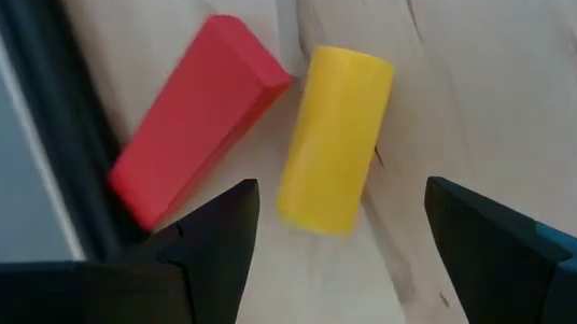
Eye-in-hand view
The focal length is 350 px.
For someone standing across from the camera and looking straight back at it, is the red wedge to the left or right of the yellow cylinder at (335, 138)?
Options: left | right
right
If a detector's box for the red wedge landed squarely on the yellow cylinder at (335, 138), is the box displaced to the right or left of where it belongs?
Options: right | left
right
